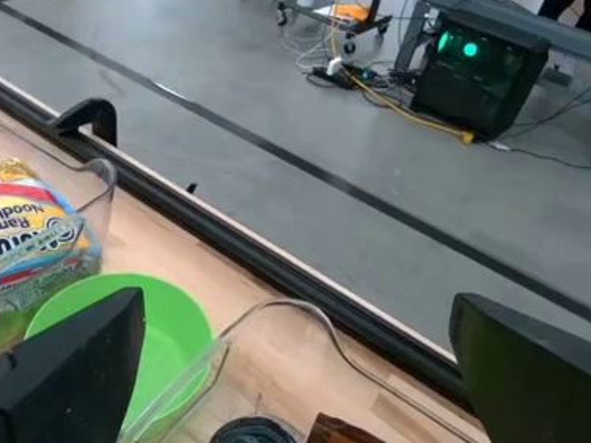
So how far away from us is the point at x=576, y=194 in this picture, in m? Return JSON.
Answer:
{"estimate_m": 2.56}
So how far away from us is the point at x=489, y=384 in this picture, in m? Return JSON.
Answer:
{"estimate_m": 0.09}
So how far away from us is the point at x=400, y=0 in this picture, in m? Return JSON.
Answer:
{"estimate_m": 3.43}
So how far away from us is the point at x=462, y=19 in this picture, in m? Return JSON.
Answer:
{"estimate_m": 2.62}
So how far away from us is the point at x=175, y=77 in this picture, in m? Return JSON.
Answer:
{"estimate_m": 2.66}
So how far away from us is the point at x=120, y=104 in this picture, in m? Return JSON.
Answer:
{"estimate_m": 2.36}
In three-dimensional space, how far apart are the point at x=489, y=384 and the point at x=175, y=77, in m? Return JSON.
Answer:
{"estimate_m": 2.77}
